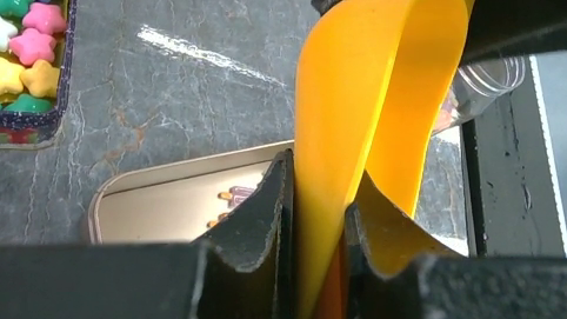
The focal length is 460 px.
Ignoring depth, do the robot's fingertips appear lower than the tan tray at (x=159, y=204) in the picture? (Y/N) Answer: N
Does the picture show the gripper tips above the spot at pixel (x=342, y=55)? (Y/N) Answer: N
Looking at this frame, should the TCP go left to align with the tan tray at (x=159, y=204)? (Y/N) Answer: Y
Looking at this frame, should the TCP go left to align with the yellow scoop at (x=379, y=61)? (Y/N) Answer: N
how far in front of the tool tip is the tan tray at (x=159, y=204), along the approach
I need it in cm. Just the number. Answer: 5.6
